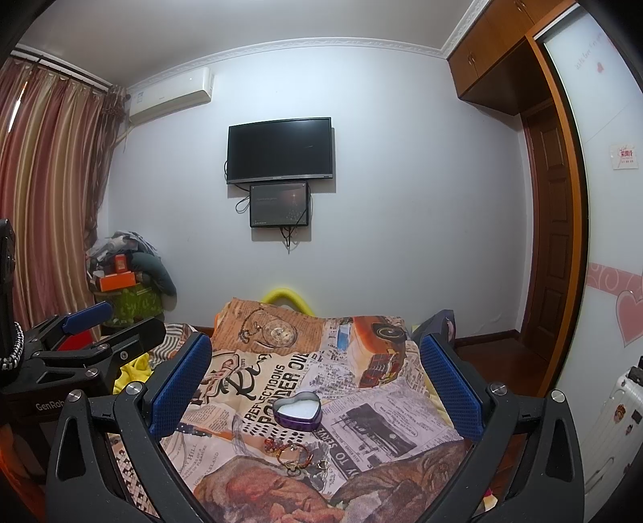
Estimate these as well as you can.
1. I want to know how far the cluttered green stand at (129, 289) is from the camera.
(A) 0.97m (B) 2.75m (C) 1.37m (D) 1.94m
C
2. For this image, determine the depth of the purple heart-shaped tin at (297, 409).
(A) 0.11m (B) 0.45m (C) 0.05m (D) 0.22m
B
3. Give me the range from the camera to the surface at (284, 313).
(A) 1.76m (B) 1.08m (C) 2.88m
B
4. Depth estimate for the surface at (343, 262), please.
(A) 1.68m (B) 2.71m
A
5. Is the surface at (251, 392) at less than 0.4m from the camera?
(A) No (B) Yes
A
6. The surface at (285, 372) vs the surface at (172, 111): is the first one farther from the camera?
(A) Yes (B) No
B
